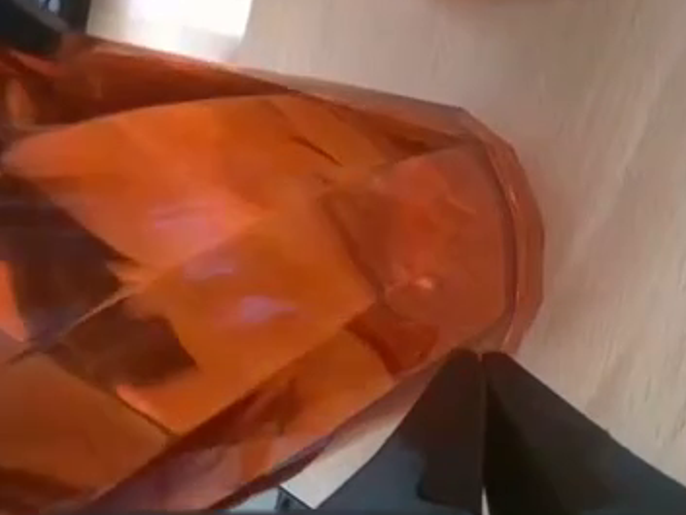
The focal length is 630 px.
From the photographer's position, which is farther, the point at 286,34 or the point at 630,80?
the point at 286,34

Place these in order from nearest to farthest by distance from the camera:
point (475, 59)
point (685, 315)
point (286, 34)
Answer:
1. point (685, 315)
2. point (475, 59)
3. point (286, 34)

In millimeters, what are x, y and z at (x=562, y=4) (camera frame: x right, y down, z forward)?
(51, -58, 140)

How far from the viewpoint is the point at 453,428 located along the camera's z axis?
0.081 meters

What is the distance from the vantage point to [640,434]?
0.131 metres

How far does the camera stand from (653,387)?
0.129m

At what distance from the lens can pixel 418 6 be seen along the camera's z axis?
6.53 inches

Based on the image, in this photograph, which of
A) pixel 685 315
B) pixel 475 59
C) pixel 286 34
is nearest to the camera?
pixel 685 315

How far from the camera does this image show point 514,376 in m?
0.093

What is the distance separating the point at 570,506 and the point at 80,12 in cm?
61.9

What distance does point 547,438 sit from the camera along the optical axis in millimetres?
75

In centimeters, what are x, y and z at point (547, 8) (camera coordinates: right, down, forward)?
(4.8, -5.8, 14.2)

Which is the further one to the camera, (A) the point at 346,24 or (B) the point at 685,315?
(A) the point at 346,24

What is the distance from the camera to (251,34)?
0.690 ft

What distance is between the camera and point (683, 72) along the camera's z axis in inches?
4.83

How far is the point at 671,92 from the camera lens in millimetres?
124

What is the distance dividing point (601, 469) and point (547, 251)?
0.272ft

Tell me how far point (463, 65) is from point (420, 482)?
118 millimetres

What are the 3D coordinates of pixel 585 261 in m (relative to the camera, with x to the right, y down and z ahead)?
(0.056, 0.001, 0.138)

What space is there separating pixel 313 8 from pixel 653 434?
0.150 m

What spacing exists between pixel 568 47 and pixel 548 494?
0.354 feet

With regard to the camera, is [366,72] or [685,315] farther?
[366,72]

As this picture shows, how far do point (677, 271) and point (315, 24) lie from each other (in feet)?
0.411
